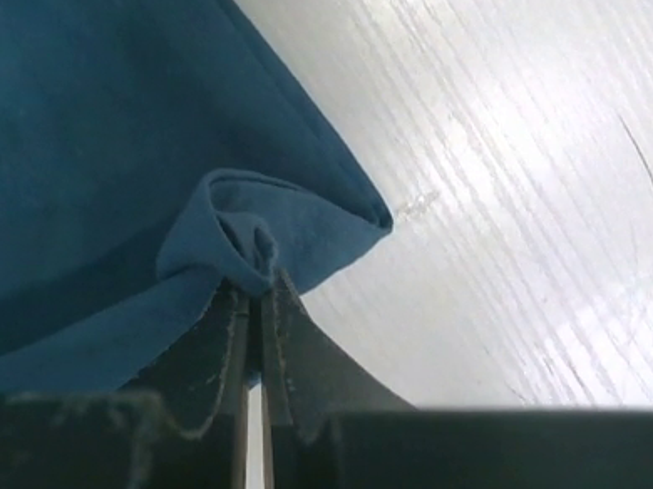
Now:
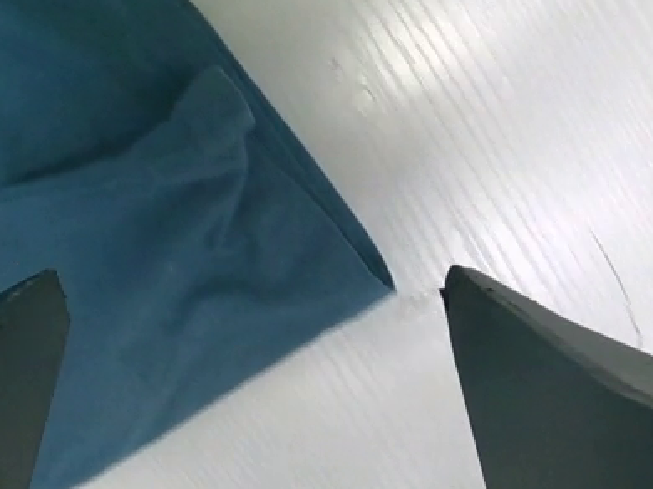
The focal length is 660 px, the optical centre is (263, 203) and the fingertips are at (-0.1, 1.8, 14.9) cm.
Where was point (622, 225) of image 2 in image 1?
out of view
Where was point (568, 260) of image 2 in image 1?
[590, 152]
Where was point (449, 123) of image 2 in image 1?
out of view
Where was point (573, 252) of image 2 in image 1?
[597, 141]
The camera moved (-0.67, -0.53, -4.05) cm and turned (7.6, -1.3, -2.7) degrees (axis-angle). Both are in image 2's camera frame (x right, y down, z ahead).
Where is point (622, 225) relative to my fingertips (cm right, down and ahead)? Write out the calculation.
Match in image 1: out of view, so can't triangulate
Depth by eye ≈ 23.4 cm
Right of the camera = (x - centre x) · depth / focal length = (622 - 263) · 23.4 / 660 = 12.7 cm
Down from the camera = (y - centre y) · depth / focal length = (225 - 203) · 23.4 / 660 = 0.8 cm
From the fingertips = (right, down, depth) - fingertips = (12.7, 0.8, 23.4) - (-0.1, 1.8, 14.9) = (12.8, -1.0, 8.5) cm
Would the fingertips close on that exact spot? no
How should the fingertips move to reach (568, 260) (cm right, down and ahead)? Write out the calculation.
Match in image 1: (590, 152)
Lens distortion: small
With the camera's turn undone = (590, 152) rotated by (-7.6, 1.3, 2.7) degrees = (609, 256)
Disparity in x = 609 - 568 = 41 px
Pixels from centre = 609 - 263 = 346 px
Depth = (focal length · move right - pixels from centre · move ahead) / disparity = (660 · (-0.67) - 346 · (-4.05)) / 41 = (-442.2 - (-1401.3)) / 41 = 959.1 / 41 = 23.4 cm
Right of the camera = (x - centre x) · depth / focal length = (568 - 263) · 23.4 / 660 = 10.8 cm
Down from the camera = (y - centre y) · depth / focal length = (260 - 203) · 23.4 / 660 = 2.0 cm
From the fingertips = (right, down, depth) - fingertips = (10.8, 2.0, 23.4) - (-0.1, 1.8, 14.9) = (10.9, 0.2, 8.5) cm
Would the fingertips close on that exact spot? no
